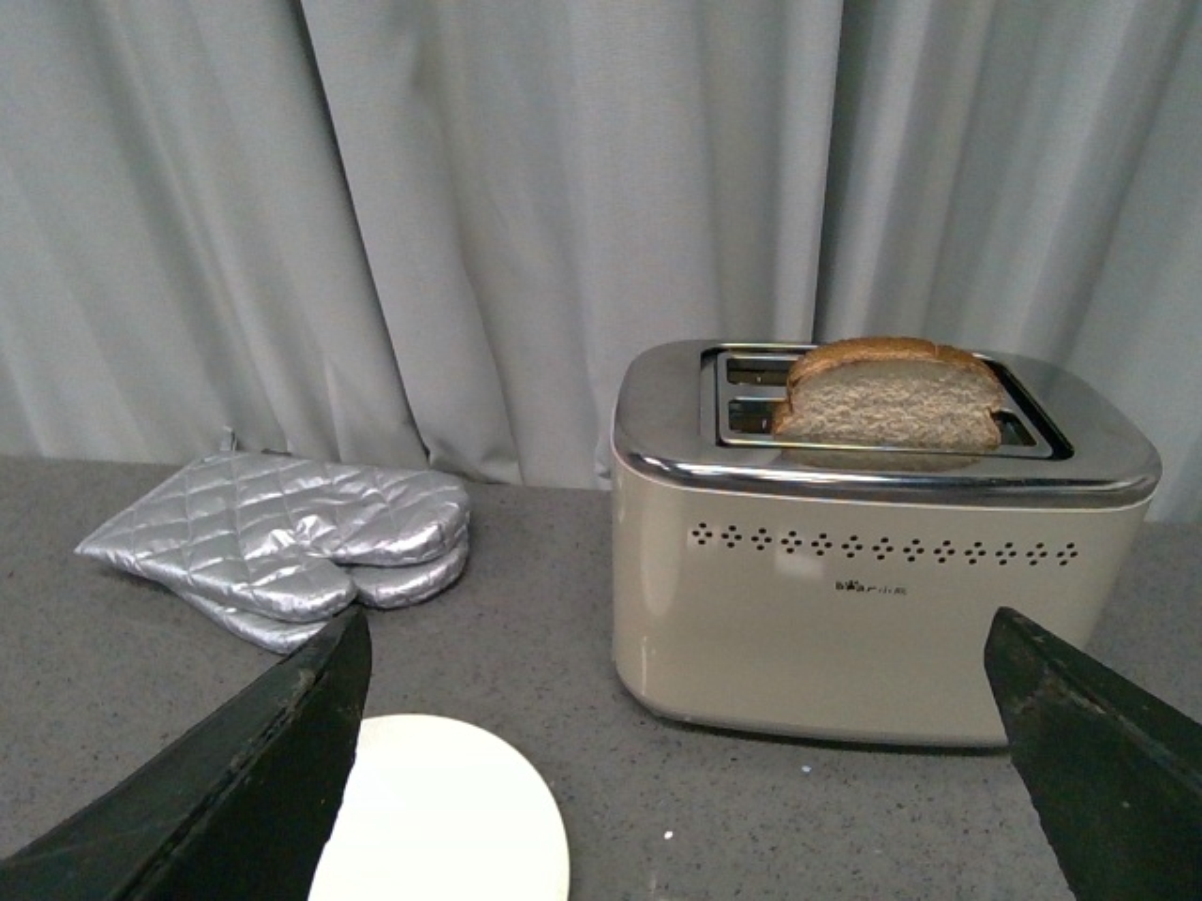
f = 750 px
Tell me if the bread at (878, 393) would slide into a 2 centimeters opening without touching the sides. no
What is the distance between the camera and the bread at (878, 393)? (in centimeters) around 33 centimeters
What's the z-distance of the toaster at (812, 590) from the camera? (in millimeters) around 347 millimeters
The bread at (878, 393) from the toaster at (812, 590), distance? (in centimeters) around 9 centimeters
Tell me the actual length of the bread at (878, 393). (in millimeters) around 94 millimeters
